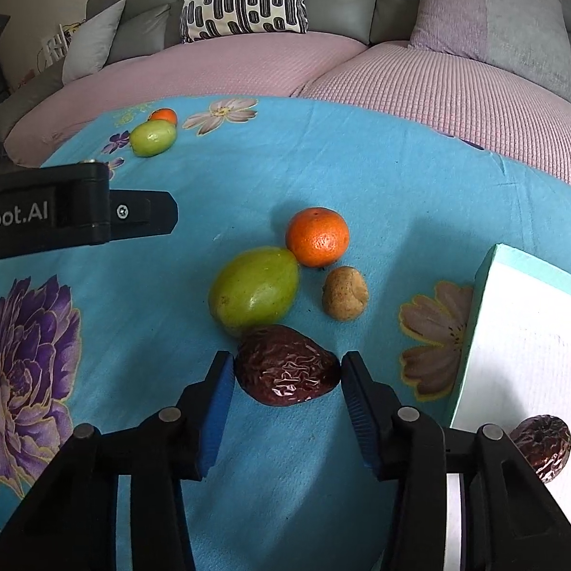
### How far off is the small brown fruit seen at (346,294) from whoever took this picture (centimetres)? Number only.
13.6

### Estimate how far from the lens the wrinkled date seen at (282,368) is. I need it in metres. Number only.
0.112

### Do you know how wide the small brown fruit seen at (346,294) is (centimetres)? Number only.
2.3

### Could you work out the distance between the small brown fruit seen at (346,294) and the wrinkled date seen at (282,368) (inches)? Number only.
1.9

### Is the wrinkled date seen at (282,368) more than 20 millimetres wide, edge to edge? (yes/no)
yes

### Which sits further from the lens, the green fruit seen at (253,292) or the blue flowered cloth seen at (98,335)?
blue flowered cloth

